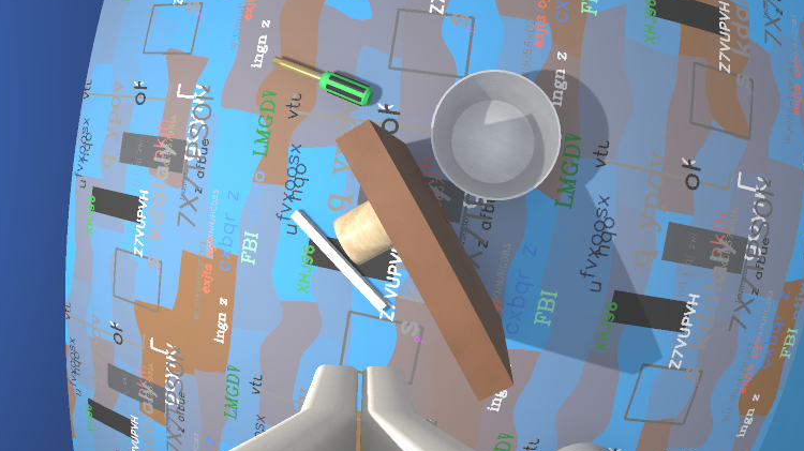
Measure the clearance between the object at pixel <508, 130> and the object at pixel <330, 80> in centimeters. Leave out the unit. 8
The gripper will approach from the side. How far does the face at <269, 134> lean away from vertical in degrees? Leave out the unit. 90
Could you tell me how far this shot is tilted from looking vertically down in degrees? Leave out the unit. 10
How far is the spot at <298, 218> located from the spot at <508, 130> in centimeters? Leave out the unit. 22
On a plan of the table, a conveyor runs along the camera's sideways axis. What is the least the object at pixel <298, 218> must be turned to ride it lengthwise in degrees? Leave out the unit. 45
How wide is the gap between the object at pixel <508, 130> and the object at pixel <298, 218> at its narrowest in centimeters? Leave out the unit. 13
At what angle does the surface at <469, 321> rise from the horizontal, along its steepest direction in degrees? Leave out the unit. 0
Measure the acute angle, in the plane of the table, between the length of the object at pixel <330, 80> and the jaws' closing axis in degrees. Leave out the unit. 23
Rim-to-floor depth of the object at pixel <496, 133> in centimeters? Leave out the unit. 6
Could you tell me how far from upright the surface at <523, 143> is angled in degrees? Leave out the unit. 90
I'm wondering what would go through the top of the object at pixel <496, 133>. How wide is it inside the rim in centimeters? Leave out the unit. 10
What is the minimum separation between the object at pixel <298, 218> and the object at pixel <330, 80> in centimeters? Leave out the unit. 12
